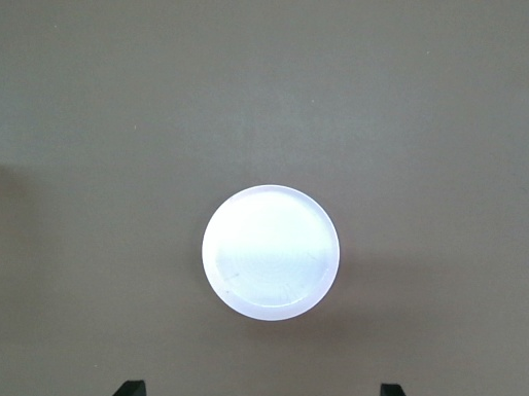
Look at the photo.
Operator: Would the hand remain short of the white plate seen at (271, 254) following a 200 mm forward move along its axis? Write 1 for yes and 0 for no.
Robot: 1
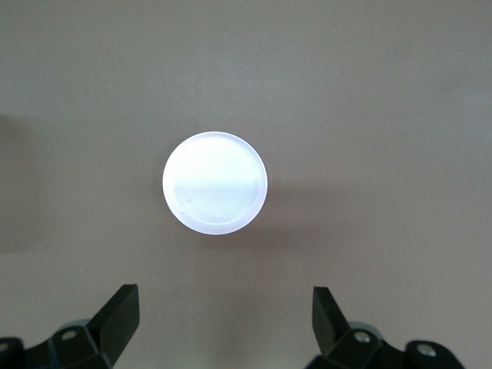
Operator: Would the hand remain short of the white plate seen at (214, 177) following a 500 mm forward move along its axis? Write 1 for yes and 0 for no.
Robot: 0
